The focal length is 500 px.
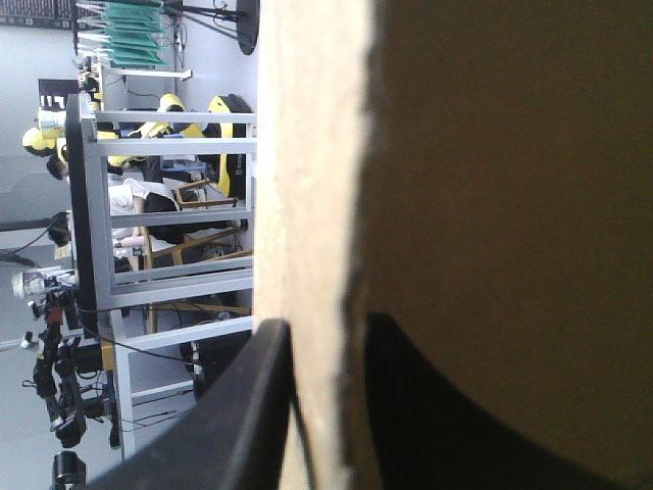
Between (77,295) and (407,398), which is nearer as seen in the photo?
(407,398)

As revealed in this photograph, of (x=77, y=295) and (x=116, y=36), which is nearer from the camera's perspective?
(x=77, y=295)

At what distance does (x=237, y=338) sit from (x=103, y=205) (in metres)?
0.831

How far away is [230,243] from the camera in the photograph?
3796mm

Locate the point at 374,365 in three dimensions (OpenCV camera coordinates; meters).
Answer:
(0.010, 0.027, 0.095)

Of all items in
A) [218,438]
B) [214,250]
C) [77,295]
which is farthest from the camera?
[214,250]

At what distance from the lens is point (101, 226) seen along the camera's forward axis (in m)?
1.831

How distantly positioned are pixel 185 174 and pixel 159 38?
1057 mm

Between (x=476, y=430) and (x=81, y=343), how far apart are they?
2111 mm

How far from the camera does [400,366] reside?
0.294 ft

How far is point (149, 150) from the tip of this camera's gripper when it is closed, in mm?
1837

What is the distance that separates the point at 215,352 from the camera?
7.314 ft

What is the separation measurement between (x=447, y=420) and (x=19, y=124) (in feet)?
20.076

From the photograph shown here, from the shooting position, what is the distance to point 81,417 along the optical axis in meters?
1.983

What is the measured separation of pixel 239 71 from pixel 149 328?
195.6 centimetres

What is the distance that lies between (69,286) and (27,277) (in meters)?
0.138

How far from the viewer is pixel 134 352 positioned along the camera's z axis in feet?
6.914

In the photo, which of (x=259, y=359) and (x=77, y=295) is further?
(x=77, y=295)

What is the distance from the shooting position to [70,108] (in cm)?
193.5

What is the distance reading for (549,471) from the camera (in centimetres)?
6.0

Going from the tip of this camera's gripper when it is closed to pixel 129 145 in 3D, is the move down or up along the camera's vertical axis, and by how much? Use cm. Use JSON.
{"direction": "up", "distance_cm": 29.4}

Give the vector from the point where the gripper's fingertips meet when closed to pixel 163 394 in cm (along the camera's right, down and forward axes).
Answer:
(-84.3, 89.6, 257.3)

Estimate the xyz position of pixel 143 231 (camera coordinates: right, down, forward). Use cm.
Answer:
(-122.0, 7.8, 345.0)

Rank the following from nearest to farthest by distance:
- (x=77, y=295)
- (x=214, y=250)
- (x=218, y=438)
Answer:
(x=218, y=438)
(x=77, y=295)
(x=214, y=250)

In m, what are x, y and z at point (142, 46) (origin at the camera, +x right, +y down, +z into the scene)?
(-1.257, -1.211, 3.549)

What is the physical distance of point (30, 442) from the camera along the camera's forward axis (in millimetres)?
2946

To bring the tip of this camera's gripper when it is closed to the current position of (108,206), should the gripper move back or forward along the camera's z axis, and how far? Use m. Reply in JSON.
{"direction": "forward", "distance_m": 1.783}
